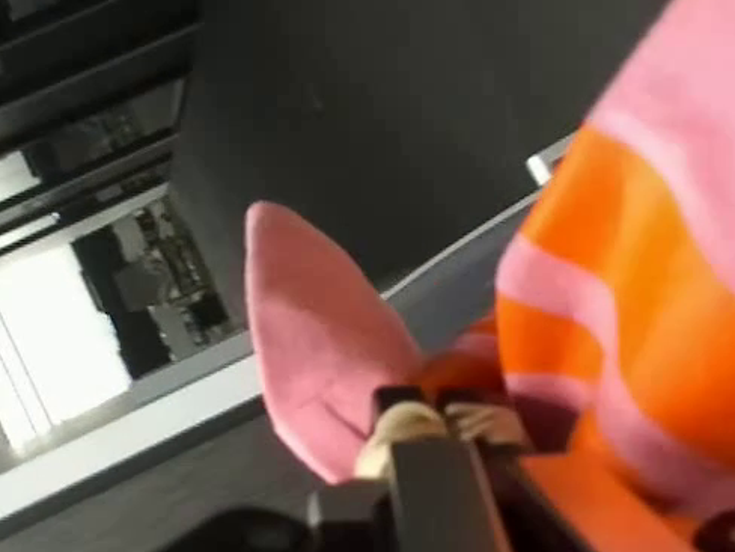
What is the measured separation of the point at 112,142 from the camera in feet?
21.486

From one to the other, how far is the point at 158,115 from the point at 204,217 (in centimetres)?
69.0

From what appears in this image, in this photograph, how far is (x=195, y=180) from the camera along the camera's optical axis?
6.858m

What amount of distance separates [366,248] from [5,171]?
2.676 m

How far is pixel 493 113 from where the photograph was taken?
3.217 metres

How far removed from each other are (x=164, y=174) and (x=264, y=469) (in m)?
4.078

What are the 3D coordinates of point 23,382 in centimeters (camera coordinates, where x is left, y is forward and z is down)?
(203.9, 633.9, 62.9)

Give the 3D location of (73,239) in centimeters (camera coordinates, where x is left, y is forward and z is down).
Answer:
(179.0, 655.4, -22.5)

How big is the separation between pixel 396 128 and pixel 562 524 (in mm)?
3828

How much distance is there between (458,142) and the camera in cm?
351.7

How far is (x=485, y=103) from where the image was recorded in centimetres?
322.8

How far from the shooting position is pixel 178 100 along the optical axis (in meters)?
6.765

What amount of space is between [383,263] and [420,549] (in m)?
4.584

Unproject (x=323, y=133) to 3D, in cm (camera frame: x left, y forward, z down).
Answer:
(19.7, 471.1, -60.2)

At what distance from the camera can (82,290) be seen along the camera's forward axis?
6.502 metres

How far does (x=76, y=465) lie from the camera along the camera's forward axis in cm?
284.1

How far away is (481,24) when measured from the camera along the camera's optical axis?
3.039m
